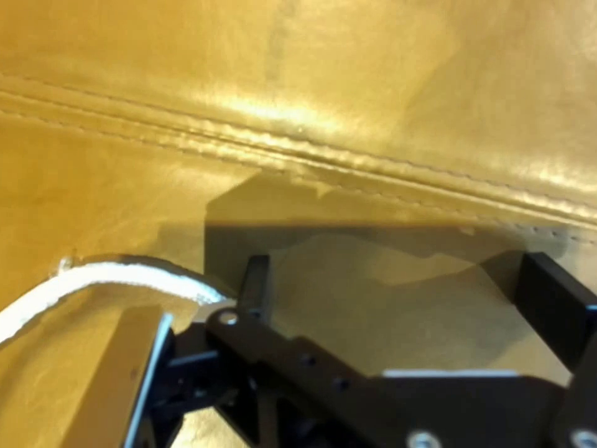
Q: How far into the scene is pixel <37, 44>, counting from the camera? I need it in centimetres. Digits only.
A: 14.9
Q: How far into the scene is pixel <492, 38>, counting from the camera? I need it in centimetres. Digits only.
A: 14.5
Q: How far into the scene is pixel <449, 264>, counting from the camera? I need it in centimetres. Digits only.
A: 16.0
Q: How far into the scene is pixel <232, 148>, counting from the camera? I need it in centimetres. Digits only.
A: 15.4
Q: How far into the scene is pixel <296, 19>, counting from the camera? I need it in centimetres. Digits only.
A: 14.6
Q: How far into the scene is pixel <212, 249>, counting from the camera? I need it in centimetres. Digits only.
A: 16.2
